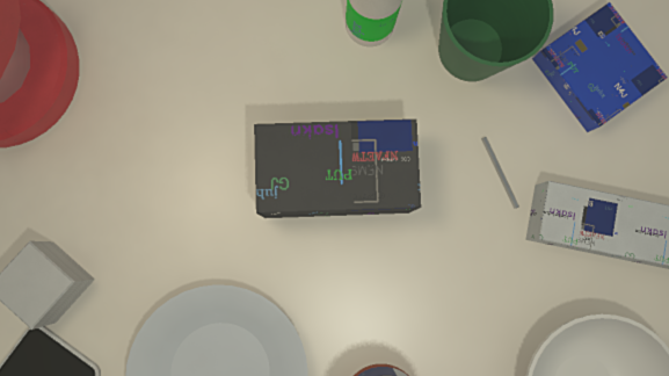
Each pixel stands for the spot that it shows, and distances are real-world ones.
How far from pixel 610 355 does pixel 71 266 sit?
449mm

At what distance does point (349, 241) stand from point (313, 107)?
4.73 inches

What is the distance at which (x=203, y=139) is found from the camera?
22.45 inches

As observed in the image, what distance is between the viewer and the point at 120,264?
55.9 centimetres

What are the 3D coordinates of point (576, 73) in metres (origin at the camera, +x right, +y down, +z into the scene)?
(0.202, -0.096, 0.551)

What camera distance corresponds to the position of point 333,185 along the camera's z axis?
0.492 m

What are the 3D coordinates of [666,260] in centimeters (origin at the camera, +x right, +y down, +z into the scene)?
(26.5, 5.8, 52.8)

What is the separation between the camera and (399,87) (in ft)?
1.893

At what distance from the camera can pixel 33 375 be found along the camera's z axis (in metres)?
0.542

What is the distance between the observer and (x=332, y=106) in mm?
575

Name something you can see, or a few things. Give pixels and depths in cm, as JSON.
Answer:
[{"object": "box", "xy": [651, 233], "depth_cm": 53.0}]

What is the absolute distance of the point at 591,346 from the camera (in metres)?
0.553

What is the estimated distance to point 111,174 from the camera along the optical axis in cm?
56.6
